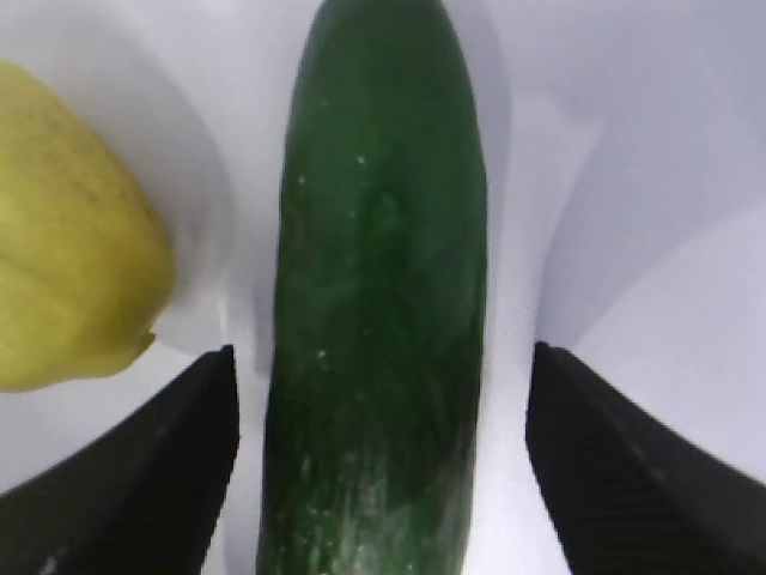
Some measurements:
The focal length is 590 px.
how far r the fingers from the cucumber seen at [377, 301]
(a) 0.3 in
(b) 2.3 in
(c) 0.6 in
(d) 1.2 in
(d) 1.2 in

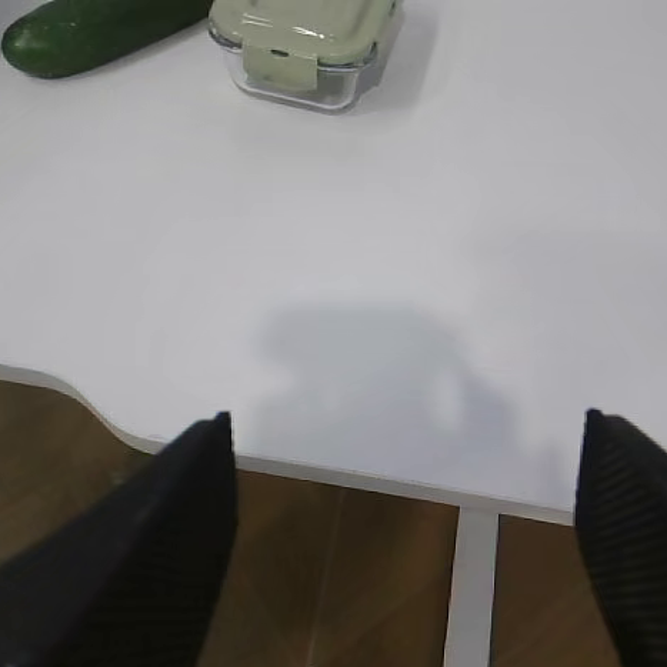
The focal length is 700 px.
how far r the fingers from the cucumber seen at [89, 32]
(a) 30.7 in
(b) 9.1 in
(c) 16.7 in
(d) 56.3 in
(c) 16.7 in

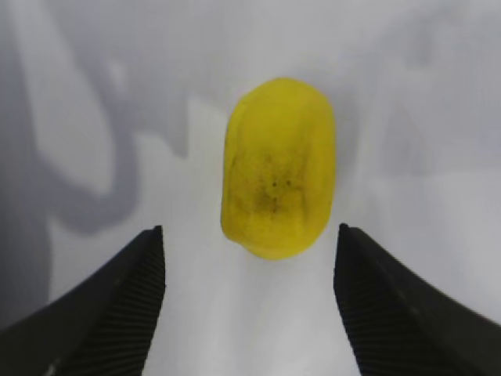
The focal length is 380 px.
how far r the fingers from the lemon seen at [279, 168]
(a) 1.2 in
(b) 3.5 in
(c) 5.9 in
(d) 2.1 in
(a) 1.2 in

